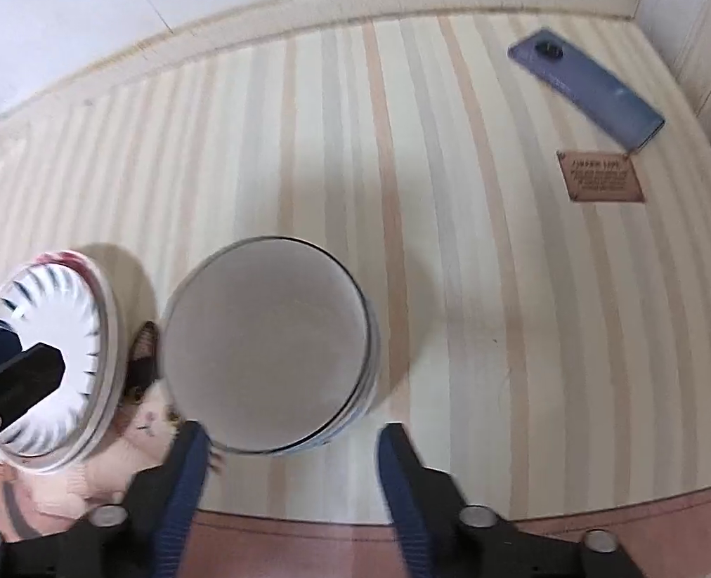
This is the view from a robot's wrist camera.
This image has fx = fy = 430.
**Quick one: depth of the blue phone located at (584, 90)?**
approximately 33.8 cm

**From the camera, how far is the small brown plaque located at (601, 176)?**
approximately 31.3 cm

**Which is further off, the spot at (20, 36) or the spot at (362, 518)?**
the spot at (20, 36)

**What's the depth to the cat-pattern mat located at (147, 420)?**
approximately 30.4 cm

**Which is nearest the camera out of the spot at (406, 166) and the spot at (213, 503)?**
the spot at (213, 503)

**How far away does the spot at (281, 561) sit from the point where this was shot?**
approximately 25.5 cm

